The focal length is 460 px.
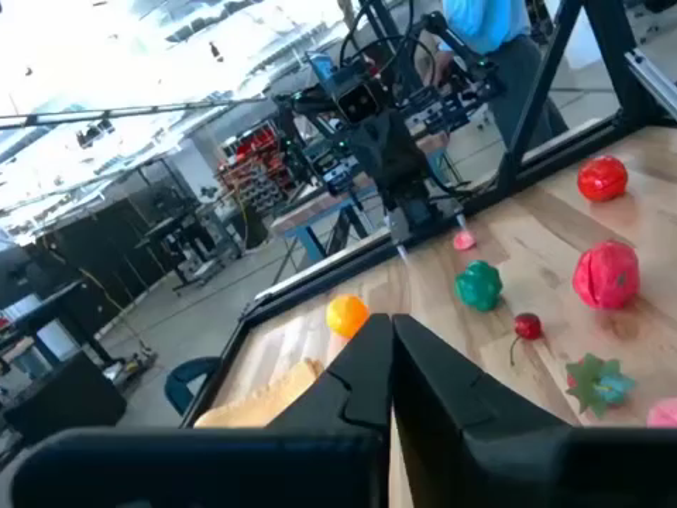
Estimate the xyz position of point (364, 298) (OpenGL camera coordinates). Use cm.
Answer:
(3.8, -6.4, -65.5)

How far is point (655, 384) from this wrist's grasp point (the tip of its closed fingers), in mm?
267

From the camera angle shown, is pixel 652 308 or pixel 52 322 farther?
pixel 52 322

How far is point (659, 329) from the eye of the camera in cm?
32.1

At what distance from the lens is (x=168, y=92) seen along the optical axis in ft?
14.285

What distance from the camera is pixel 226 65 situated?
4.321 m

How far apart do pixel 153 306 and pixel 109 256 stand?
59.2cm

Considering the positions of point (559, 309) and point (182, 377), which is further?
point (182, 377)

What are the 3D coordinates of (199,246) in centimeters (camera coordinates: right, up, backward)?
(-136.2, 7.5, -454.8)

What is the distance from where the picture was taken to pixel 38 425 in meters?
2.605

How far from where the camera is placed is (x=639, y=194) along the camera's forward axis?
497 millimetres

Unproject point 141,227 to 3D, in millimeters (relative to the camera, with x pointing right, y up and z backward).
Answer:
(-1854, 246, -4379)

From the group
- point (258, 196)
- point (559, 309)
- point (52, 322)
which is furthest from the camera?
point (258, 196)

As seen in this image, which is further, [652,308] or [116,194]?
[116,194]

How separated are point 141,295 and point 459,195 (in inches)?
160.56

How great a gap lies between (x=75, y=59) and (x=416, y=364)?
4646 millimetres

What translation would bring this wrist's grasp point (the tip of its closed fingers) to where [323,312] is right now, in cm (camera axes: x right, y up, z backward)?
(-3.6, -6.6, -56.9)

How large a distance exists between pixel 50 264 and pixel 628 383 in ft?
14.357

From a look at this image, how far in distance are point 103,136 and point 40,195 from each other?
0.759 meters

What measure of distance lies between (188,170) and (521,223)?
172.81 inches

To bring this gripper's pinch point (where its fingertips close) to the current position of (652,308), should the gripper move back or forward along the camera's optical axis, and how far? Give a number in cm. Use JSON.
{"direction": "forward", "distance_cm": 23.3}

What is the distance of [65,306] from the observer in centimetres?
368.9

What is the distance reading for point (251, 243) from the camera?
4.314 meters

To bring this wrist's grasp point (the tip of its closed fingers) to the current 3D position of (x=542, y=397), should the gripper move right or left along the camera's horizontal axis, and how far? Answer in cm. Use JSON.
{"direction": "right", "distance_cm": 13.3}

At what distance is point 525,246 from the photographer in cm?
53.4

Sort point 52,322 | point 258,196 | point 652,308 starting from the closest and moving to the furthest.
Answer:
point 652,308 → point 52,322 → point 258,196

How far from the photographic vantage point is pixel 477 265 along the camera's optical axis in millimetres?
469
